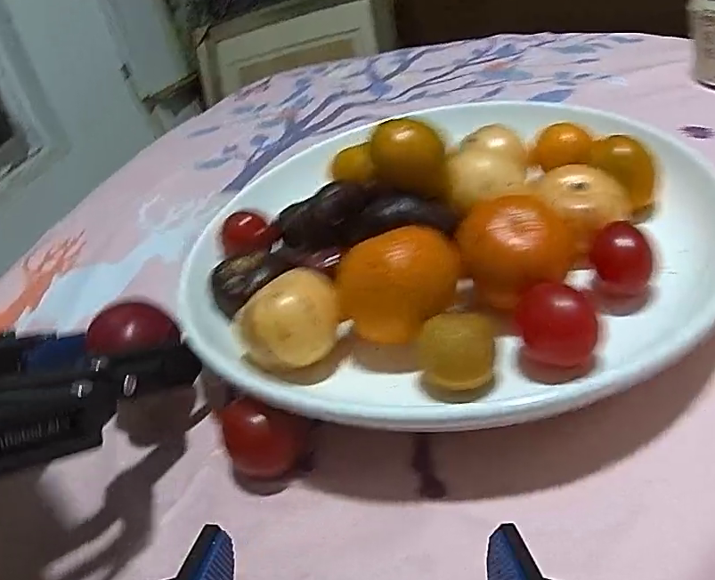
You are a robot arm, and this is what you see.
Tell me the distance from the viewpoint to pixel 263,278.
0.23 m

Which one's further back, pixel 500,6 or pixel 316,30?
Pixel 316,30

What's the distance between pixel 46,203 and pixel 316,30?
0.85 m

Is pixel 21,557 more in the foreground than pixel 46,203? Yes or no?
Yes

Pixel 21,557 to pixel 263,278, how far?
0.16 m

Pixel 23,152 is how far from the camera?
1.30 m

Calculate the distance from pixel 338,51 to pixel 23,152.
0.90 m

